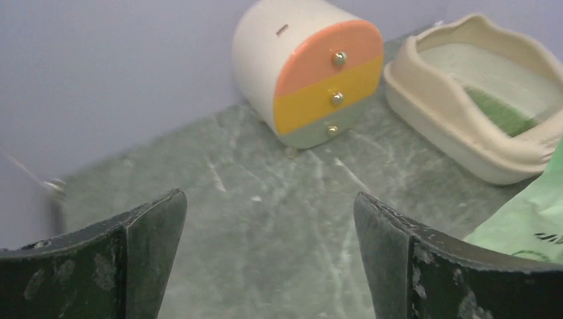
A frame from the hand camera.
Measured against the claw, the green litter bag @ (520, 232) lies right.
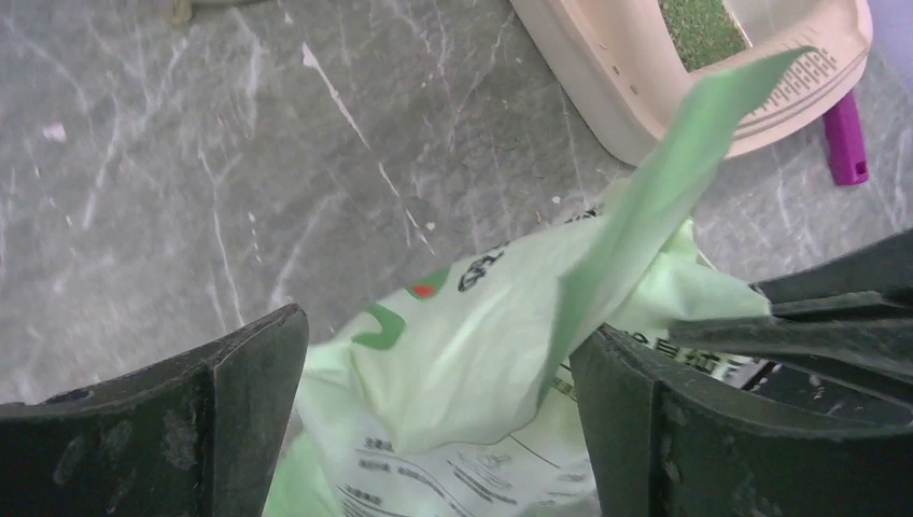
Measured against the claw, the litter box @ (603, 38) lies right.
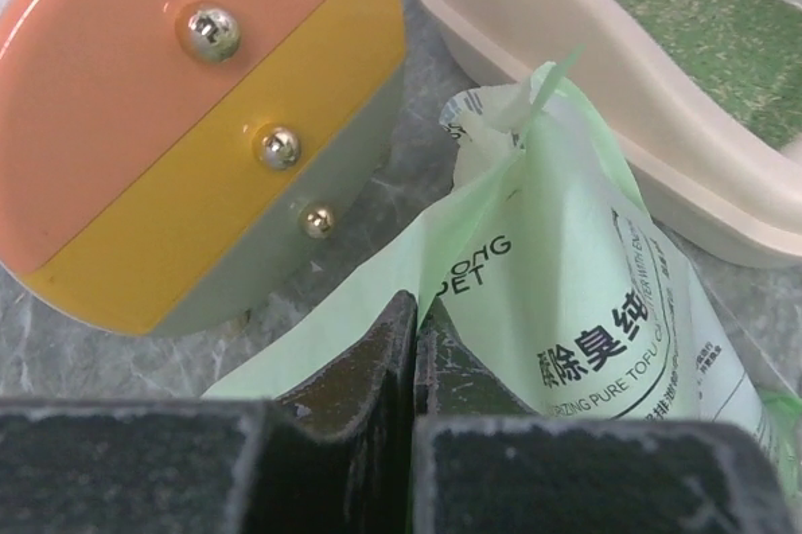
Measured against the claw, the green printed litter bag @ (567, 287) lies right.
